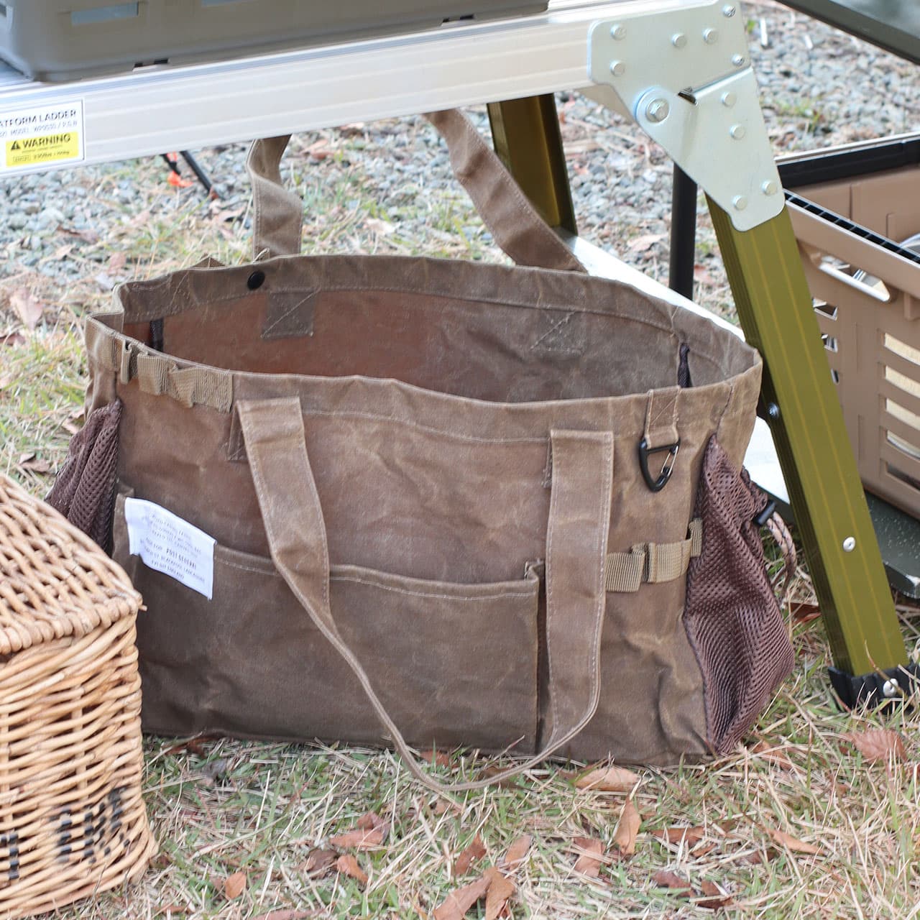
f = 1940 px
> What's the distance from my viewpoint to the front pocket of bag seen at [309, 683]?
1.3 meters
> Could you estimate how far the metal d-ring is from the camera?
1.2 meters
> What is the distance between the camera and the white fabric label tag seen at [170, 545]?
1.3 meters
> The spot at [814, 643]: more than 1.1 meters from the lens or not? True or false?
true
> Tell me if the spot at [650, 746] is farther away than the spot at [279, 19]. True or false?
true
> How far away from the viewer does the waxed canvas bag seen at [439, 498] sit?
1.2 meters
> I want to know how far the bag handle strap seen at [562, 561] is from the camera.
1.2 meters
